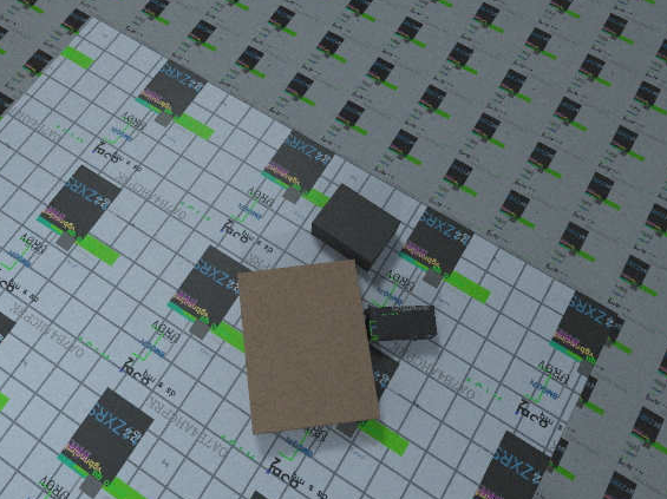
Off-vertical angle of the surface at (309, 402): 90°
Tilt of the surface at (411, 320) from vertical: 90°
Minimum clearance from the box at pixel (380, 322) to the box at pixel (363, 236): 6 cm
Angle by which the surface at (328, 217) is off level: 0°
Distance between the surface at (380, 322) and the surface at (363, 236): 13 cm
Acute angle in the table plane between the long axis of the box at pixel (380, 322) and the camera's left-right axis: 3°
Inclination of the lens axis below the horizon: 72°
